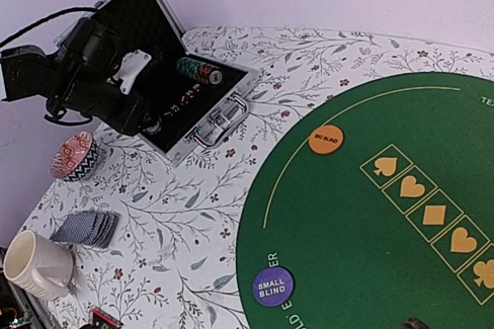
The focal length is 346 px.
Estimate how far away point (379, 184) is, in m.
0.393
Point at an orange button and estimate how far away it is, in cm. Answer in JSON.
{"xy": [325, 139], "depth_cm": 46.5}
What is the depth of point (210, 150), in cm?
54.7
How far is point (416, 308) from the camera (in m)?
0.296
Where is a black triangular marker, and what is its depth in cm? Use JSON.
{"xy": [104, 321], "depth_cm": 42.1}
